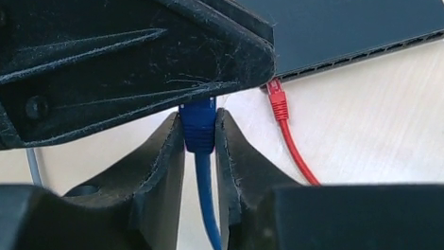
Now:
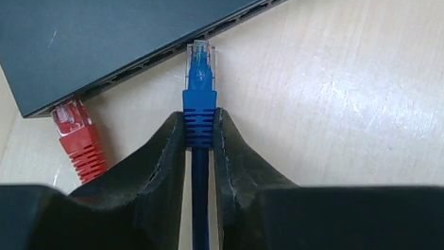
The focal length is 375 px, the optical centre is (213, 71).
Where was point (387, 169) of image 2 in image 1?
[442, 143]
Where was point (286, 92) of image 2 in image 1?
[388, 95]
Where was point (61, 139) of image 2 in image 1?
[269, 95]
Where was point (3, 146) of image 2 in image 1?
[232, 99]
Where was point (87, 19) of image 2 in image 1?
[296, 41]
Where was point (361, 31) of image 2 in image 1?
[432, 71]
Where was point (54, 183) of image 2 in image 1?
[256, 121]
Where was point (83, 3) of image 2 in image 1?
[295, 33]
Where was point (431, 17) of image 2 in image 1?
out of view
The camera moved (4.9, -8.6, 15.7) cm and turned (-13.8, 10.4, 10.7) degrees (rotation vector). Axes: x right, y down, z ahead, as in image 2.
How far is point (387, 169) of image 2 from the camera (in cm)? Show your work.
Same point in image 1: (442, 143)
Lens distortion: small
Without the rotation = (442, 143) rotated by (13.8, -10.4, -10.7) degrees = (357, 16)
Shift in y = 16 − 169 = -153 px
Pixels from centre = 16 − 71 = -55 px
Depth = (focal length × move down − pixels from centre × move ahead) ÷ shift = (375 × (-8.6) − (-55) × 15.7) ÷ (-153) = (-3225 − (-863.5)) ÷ (-153) = -2361.5 ÷ (-153) = 15.4 cm
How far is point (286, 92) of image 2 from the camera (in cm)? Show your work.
Same point in image 1: (388, 95)
Lens distortion: small
Without the rotation = (388, 95) rotated by (13.8, -10.4, -10.7) degrees = (307, -20)
Shift in y = -20 − 92 = -112 px
Pixels from centre = -20 − 71 = -91 px
Depth = (focal length × move down − pixels from centre × move ahead) ÷ shift = (375 × (-8.6) − (-91) × 15.7) ÷ (-112) = (-3225 − (-1428.7)) ÷ (-112) = -1796.3 ÷ (-112) = 16.0 cm
